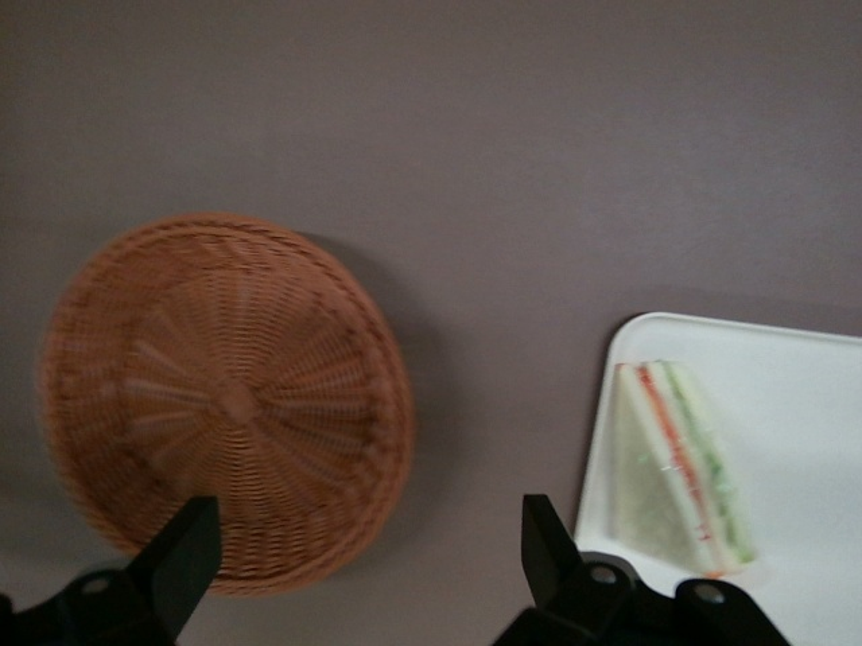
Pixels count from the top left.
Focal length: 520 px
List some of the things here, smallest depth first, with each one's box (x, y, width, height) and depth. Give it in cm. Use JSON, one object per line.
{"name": "white tray", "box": [575, 312, 287, 334], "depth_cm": 38.5}
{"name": "sandwich", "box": [613, 361, 143, 216], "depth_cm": 40.1}
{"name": "brown wicker basket", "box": [42, 213, 371, 382], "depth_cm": 42.2}

